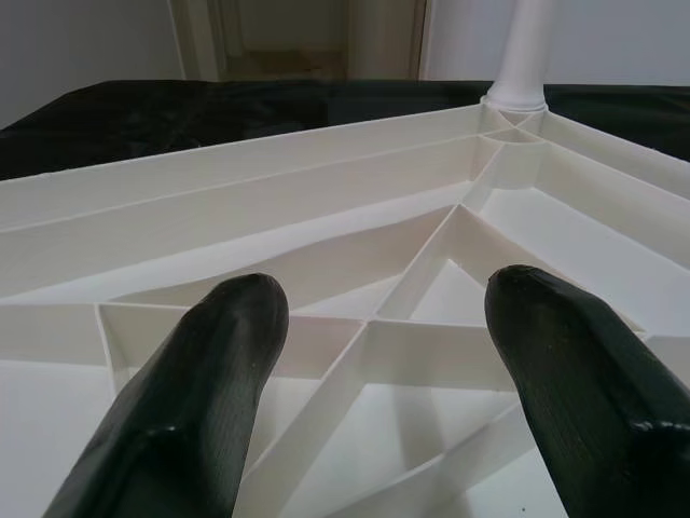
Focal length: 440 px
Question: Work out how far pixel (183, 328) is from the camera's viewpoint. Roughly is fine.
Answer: 7cm.

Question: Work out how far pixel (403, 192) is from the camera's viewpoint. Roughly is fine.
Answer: 29cm.

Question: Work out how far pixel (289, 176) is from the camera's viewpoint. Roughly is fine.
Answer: 24cm.

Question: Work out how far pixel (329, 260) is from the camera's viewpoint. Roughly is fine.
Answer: 19cm.

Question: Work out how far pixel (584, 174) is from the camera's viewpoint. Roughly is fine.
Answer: 28cm.

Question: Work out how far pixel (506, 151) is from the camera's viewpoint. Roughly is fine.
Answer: 29cm.

